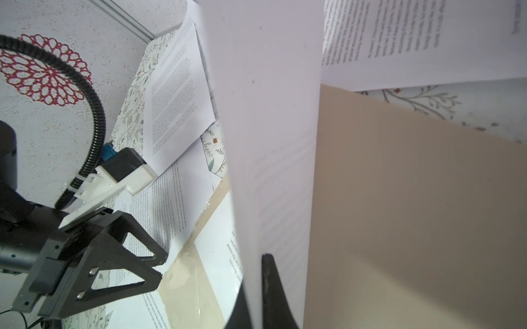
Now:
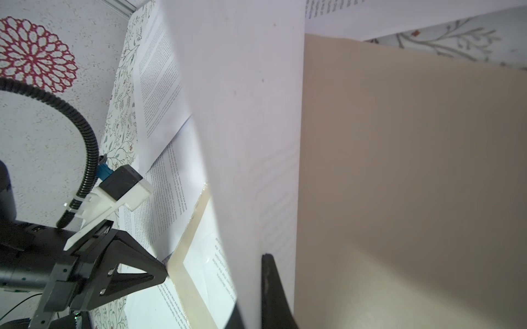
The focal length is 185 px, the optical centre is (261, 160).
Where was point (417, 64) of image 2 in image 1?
[398, 115]
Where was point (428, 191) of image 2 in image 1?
[408, 223]
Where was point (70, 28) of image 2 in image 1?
[91, 49]
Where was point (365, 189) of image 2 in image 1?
[355, 218]
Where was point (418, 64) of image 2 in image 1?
[399, 115]
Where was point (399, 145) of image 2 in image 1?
[384, 181]
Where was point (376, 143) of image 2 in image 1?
[365, 178]
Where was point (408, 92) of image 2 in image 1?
[392, 137]
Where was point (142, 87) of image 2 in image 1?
[152, 107]
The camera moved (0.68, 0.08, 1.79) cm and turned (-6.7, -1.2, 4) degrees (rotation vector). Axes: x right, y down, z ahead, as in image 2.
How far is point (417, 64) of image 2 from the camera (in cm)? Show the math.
Same point in image 1: (398, 115)
Lens distortion: small, but non-square pixels can throw off triangulation
Estimated depth ≈ 11.6 cm
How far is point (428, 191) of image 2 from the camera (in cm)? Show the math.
Same point in image 1: (408, 223)
Lens distortion: small
Corrected for the turn = (408, 223) rotated by (6.7, 1.2, -4) degrees = (413, 190)
Shift in x = 413 - 428 = -15 px
Pixels from centre = 413 - 261 = 152 px
Depth = (focal length · move right - pixels from centre · move ahead) / shift = (185 · 0.68 - 152 · 1.79) / (-15) = (125.8 - 272.08) / (-15) = -146.28 / (-15) = 9.8 cm
